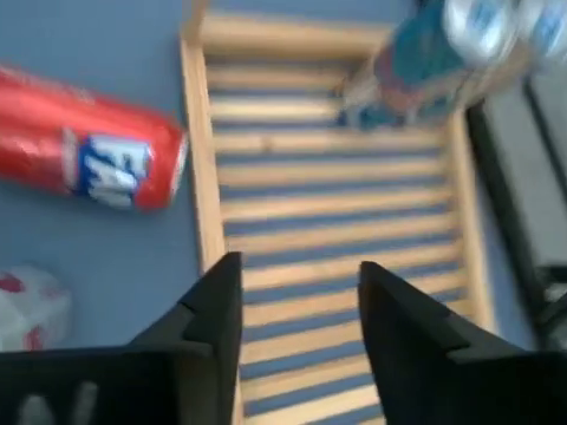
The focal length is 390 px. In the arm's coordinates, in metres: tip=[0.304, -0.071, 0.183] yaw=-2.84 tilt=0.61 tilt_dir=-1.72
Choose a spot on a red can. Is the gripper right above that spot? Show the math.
Red can: pixel (47, 136)
Spot straight below the gripper: (210, 282)
Offset right in the image ≈ -0.103 m
Offset up in the image ≈ 0.079 m
Image right, in the arm's axes = (cos(yaw), sin(yaw)) = (cos(-2.84), sin(-2.84)) = (-0.955, -0.297)
Image up, in the arm's axes = (-sin(yaw), cos(yaw)) = (0.297, -0.955)
Move = offset right * image right + offset up * image up = -0.103 * (-0.955, -0.297) + 0.079 * (0.297, -0.955) = (0.122, -0.045) m
Goal = tip + move = (0.304, -0.071) + (0.122, -0.045) = (0.426, -0.116) m
Distance to move = sqrt(0.122^2 + (-0.045)^2) = 0.130 m
Lined up (within 0.02 m)? 0.130 >= 0.02, so no
